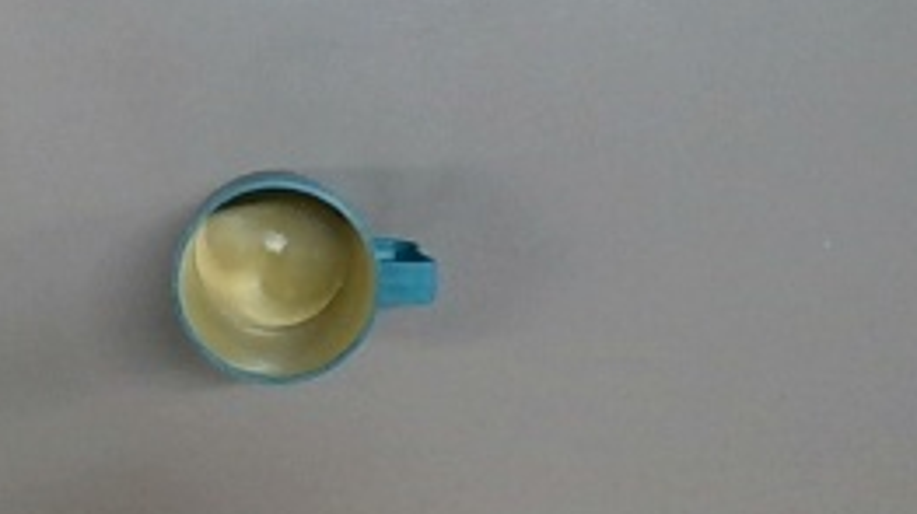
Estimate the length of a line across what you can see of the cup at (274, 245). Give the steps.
Actual size ≈ 9.2 cm
Edges: (233, 183), (348, 355)
Apparent size = sqrt((348 - 233)^2 + (355 - 183)^2) = 207 px
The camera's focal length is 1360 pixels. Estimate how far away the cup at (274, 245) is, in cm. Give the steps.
Distance = focal length * actual size / apparent size = 1360 * 9.2 / 207 = 60.4 cm
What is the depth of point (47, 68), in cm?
61.6
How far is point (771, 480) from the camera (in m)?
0.642
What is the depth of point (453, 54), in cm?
61.5
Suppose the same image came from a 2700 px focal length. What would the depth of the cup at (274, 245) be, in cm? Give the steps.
Distance = focal length * actual size / apparent size = 2700 * 9.2 / 207 = 120.0 cm
